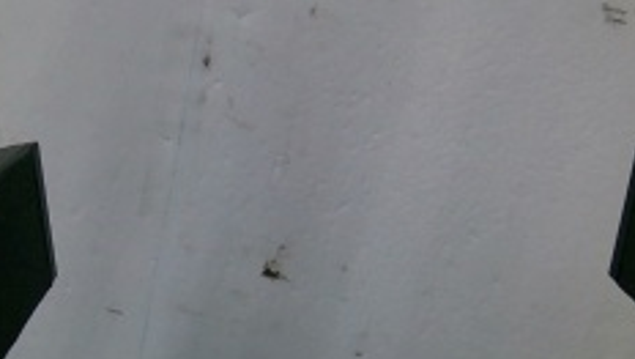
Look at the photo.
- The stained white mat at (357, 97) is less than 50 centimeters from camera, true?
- yes
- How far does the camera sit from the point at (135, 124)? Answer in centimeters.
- about 20.0 centimeters
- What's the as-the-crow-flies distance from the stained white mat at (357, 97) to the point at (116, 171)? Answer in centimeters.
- about 8.7 centimeters
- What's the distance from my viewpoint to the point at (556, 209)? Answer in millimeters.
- about 212 millimeters
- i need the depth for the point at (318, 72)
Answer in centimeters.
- about 20.1 centimeters
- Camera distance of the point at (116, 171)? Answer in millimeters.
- about 202 millimeters
